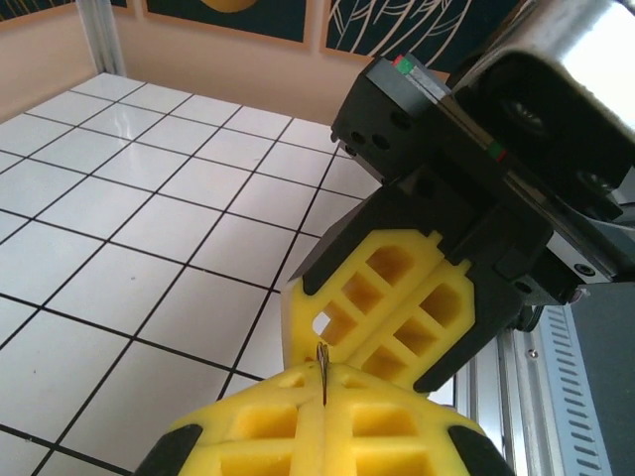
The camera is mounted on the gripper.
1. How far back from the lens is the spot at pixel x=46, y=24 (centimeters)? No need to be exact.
68 centimeters.
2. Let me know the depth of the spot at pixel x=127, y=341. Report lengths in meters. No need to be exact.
0.36 meters.
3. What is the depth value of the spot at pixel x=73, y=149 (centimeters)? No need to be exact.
57 centimeters.
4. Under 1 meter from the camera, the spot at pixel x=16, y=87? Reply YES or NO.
YES.
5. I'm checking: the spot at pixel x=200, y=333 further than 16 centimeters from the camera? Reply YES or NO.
YES.
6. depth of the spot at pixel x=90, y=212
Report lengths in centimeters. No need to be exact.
48 centimeters.
